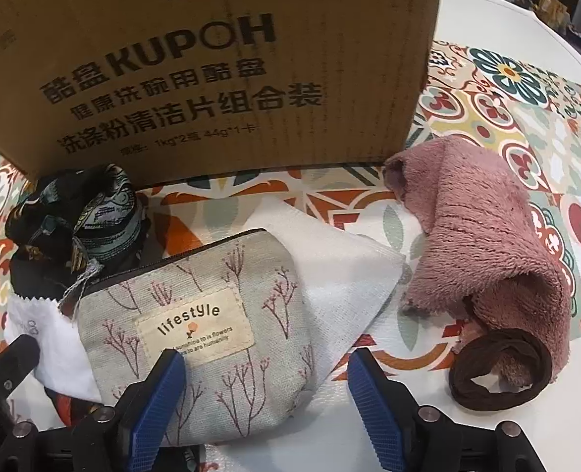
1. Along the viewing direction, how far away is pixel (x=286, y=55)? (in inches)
The camera is 4.0 in from pixel (x=286, y=55).
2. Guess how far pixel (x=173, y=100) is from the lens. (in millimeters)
I'd say 117 mm.
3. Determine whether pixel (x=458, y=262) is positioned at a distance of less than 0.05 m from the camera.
No
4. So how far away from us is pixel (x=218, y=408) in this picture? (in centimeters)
Close to 9.7 cm.
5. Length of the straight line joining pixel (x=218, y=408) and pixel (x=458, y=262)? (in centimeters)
Somewhere around 10.5 cm.
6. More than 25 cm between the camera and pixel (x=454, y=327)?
No
